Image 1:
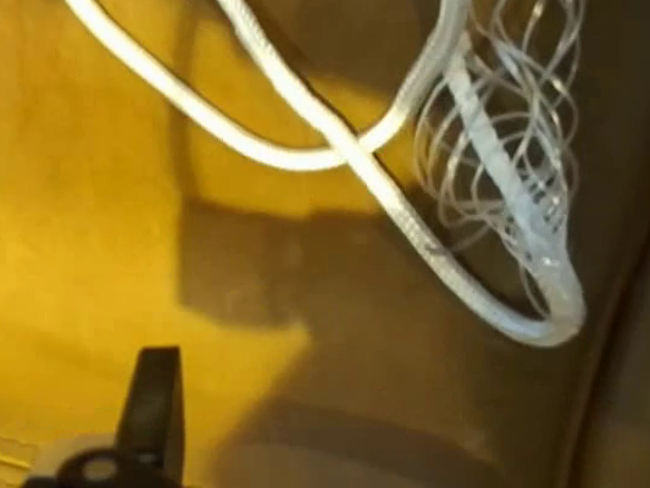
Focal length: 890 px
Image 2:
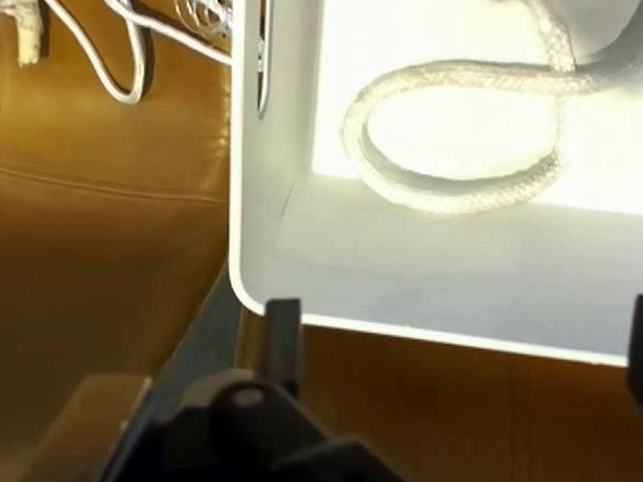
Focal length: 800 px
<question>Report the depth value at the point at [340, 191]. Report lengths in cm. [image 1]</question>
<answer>24.8 centimetres, roughly.</answer>
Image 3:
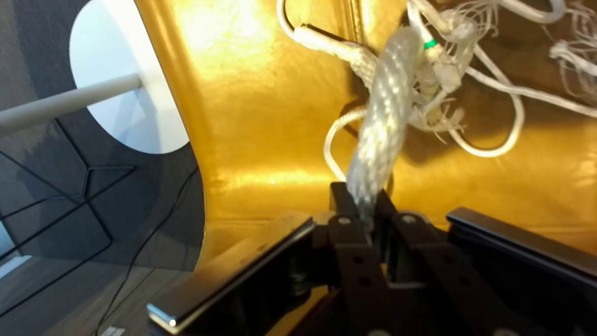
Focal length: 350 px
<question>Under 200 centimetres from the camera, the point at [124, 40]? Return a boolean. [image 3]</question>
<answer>True</answer>
